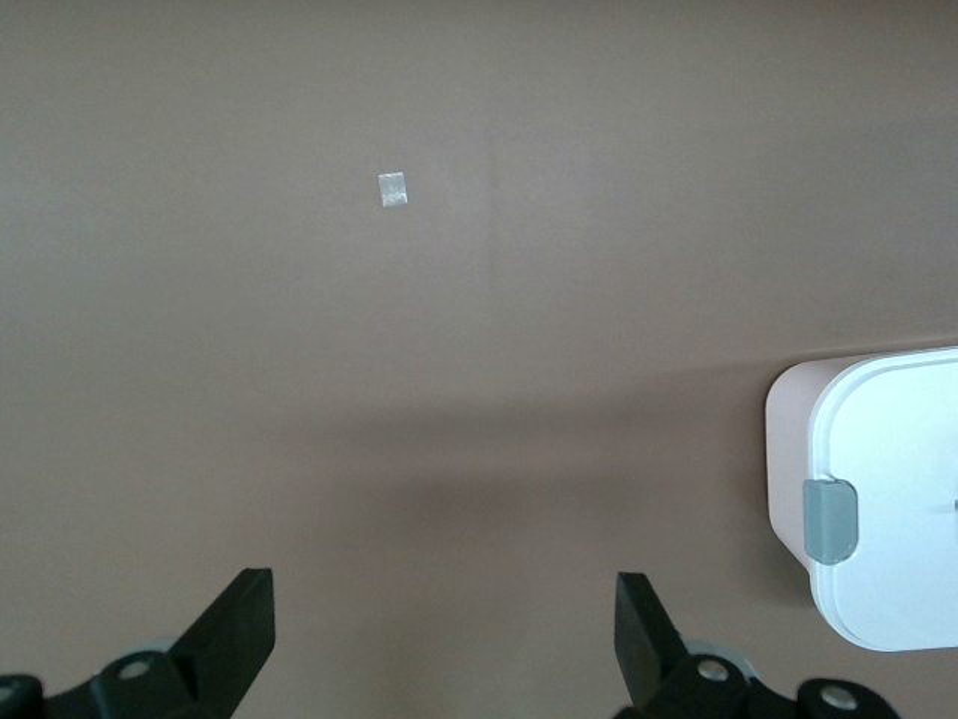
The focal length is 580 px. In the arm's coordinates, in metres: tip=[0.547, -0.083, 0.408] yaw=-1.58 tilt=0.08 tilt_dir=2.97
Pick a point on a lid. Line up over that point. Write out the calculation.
Lid: pixel (883, 430)
Going straight down, the gripper lands at: (478, 359)
Offset right in the image ≈ 0.323 m
Offset up in the image ≈ -0.042 m
Image right, in the arm's axes = (cos(yaw), sin(yaw)) = (cos(-1.58), sin(-1.58)) = (-0.009, -1.000)
Image up, in the arm's axes = (-sin(yaw), cos(yaw)) = (1.000, -0.009)
Move = offset right * image right + offset up * image up = 0.323 * (-0.009, -1.000) + (-0.042) * (1.000, -0.009) = (-0.045, -0.323) m
Target = tip + move = (0.547, -0.083) + (-0.045, -0.323) = (0.502, -0.406) m
Length of the move = sqrt((-0.045)^2 + (-0.323)^2) = 0.326 m
Lined up already (within 0.02 m)? 0.326 >= 0.02, so no
